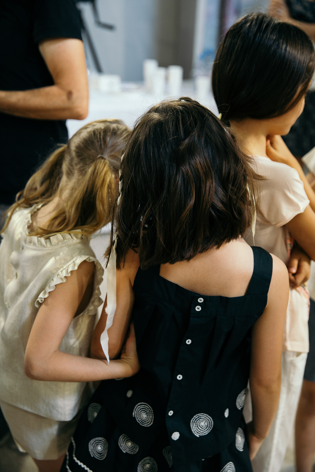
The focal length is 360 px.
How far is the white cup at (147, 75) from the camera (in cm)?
259.6
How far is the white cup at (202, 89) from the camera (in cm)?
262.7
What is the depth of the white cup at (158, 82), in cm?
248.0
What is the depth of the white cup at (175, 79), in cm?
266.2
